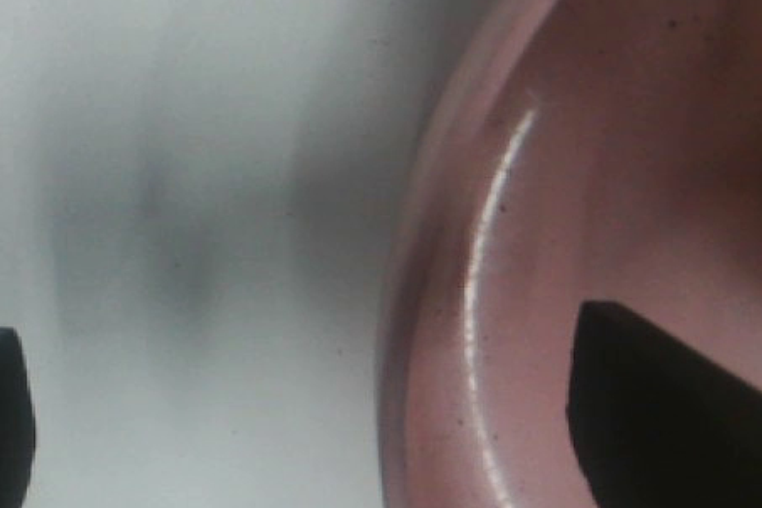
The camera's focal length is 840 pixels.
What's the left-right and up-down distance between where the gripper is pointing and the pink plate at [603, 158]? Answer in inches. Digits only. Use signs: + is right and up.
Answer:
[1.9, 1.0]
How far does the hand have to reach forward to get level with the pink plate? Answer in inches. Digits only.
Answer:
0.7
